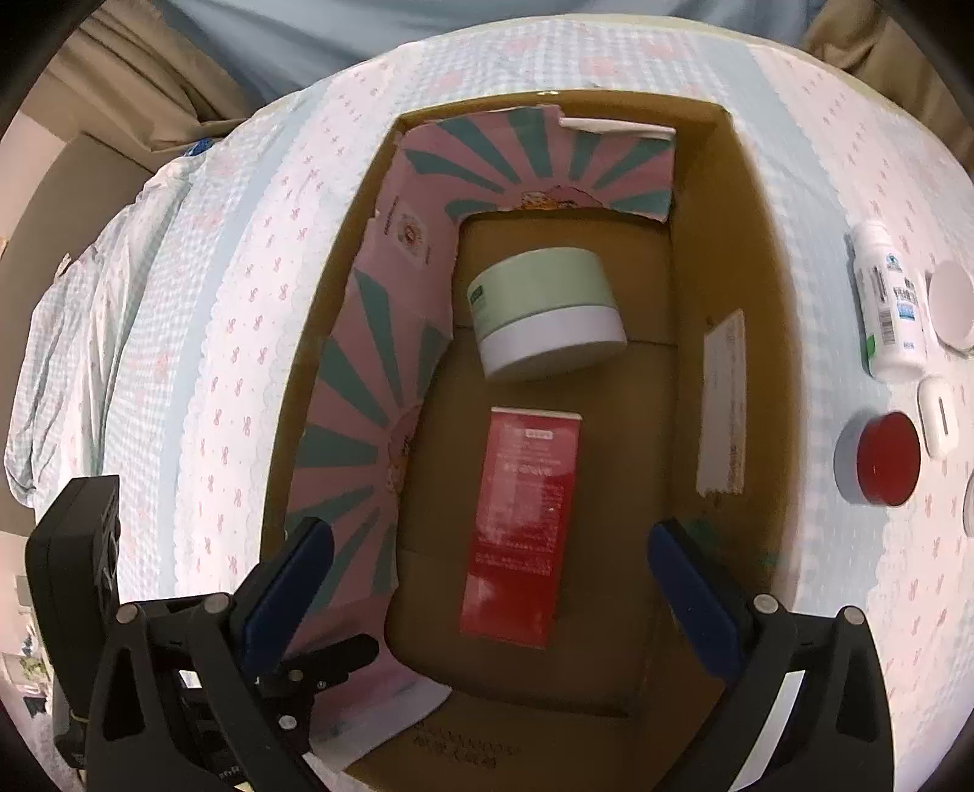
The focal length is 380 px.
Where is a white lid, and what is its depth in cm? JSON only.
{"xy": [563, 339], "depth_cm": 14.0}
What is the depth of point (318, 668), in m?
0.127
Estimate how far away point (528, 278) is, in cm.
14.3
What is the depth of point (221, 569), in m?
0.250
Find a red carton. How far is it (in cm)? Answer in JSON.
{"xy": [529, 466], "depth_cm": 16.0}
